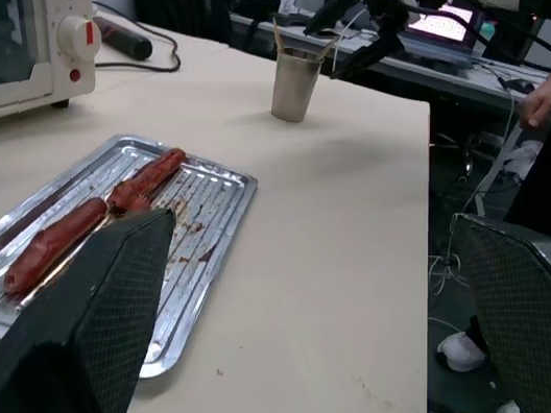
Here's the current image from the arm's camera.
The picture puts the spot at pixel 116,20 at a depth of 75.3cm.
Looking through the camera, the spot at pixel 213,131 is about 45.3cm away.
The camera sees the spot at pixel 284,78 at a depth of 50.5cm.
